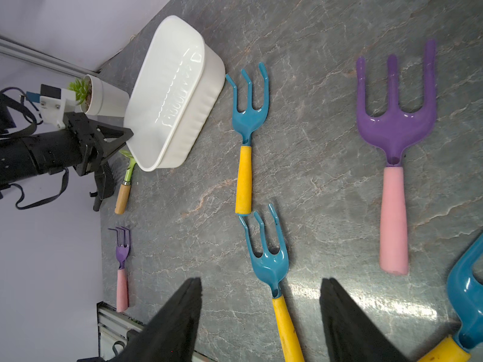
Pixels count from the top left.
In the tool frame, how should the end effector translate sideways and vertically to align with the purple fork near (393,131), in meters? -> right by 0.141 m; up by 0.031 m
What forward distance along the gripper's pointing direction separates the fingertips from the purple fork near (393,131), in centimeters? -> 15.1 cm
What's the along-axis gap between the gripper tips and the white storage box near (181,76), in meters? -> 0.401 m
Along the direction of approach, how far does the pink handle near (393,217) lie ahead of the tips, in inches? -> 4.2 in
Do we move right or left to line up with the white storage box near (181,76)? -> left
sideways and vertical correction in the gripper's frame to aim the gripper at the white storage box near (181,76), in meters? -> left by 0.163 m; up by 0.073 m
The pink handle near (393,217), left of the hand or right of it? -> right
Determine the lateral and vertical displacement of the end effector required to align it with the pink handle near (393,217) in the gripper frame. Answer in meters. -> right by 0.136 m; down by 0.040 m
